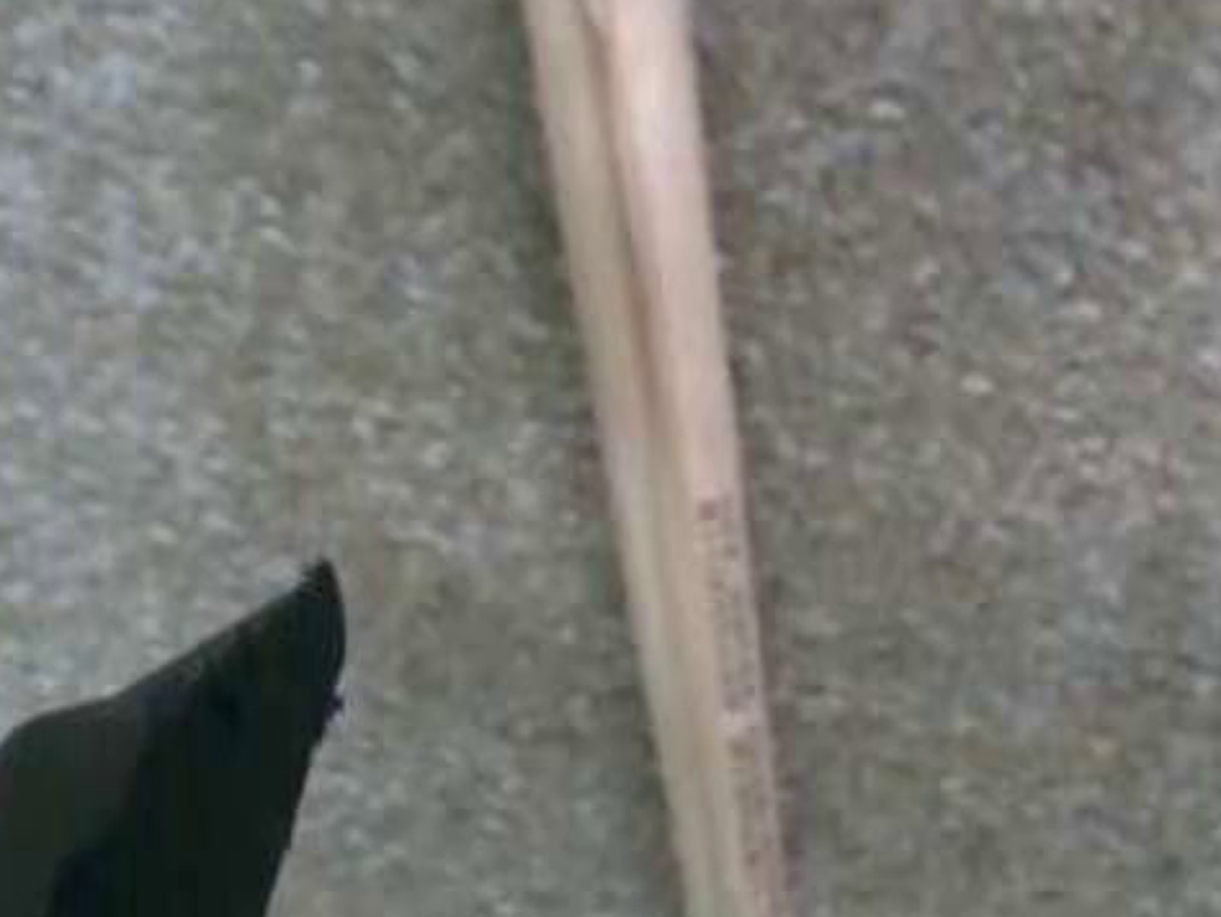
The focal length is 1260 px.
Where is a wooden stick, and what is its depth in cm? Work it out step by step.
Pixel: (668, 472)
Endpoints: (610, 500), (742, 483)
Span in the image = √((742 - 610)² + (500 - 483)²) = 133 px
True span ≈ 1.5 cm
Distance = focal length × true span / span in the image = 1260 × 1.5 / 133 = 14.2 cm
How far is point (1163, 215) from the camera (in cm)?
12.7
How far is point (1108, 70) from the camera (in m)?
0.12
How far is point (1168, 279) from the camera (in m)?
0.13
